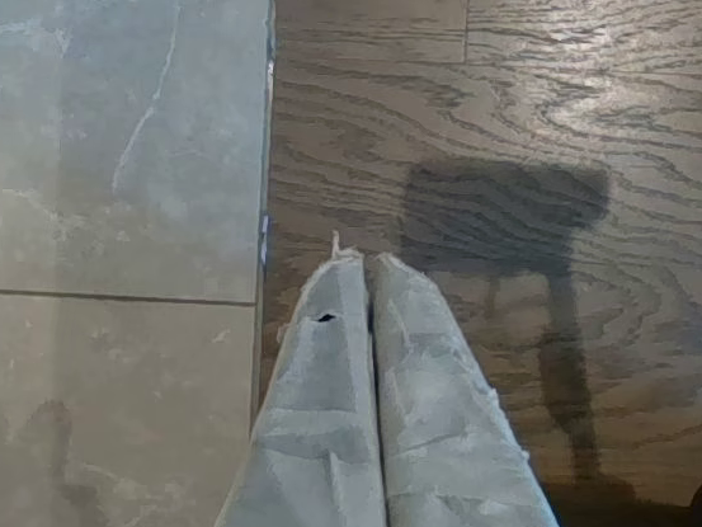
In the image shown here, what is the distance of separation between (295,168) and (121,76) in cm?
12.8

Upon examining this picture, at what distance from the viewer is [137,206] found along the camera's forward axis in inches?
20.20

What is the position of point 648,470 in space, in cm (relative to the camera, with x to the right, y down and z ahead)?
(20.2, 14.0, 53.5)

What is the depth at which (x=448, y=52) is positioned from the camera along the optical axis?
1.722 ft

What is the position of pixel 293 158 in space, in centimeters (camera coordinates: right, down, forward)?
(-3.5, -6.9, 52.3)

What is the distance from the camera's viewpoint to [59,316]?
50.8 centimetres

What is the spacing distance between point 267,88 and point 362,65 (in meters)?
0.063

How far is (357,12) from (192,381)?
0.862 ft

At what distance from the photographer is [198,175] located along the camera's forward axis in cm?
51.6

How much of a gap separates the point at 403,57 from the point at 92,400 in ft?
0.993

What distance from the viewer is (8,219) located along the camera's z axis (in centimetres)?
50.7

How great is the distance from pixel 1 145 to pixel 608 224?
40.1cm

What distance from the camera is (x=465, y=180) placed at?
0.527 metres

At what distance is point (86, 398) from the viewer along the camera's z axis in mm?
507

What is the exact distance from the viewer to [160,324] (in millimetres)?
512

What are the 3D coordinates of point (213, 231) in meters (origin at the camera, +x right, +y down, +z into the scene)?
(-0.088, -0.021, 0.516)

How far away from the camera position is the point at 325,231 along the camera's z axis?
52.4 centimetres

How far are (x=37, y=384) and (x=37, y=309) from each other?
0.050 m
